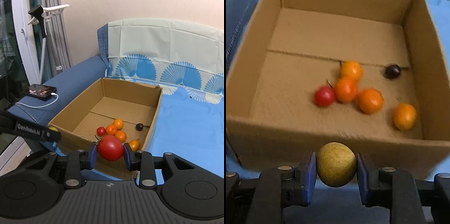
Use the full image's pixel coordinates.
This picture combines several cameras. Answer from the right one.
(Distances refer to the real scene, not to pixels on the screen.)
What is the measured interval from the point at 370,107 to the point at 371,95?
1.9 centimetres

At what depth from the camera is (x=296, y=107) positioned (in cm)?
39.3

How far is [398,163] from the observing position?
0.312 meters

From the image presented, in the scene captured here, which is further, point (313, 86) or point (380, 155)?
point (313, 86)

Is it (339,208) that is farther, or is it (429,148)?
(339,208)

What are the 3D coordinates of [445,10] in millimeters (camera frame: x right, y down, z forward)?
(302, -278, 633)

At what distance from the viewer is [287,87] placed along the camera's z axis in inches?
16.15

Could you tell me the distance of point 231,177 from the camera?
0.094 m

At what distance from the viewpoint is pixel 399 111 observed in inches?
14.87

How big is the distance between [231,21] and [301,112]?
0.678ft

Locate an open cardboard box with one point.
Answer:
(434,71)

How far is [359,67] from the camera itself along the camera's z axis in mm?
419

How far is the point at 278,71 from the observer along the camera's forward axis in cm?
42.4

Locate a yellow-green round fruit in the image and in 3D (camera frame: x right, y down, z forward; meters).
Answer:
(336, 164), at (-0.001, 0.028, 0.136)

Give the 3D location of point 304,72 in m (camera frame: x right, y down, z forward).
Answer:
(-0.057, -0.067, 0.432)

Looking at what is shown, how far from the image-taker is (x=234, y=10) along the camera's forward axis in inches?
16.51

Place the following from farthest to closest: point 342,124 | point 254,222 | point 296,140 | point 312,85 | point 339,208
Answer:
point 312,85 > point 342,124 > point 339,208 > point 296,140 > point 254,222

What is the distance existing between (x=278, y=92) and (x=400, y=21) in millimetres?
309

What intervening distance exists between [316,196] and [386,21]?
38.4 cm
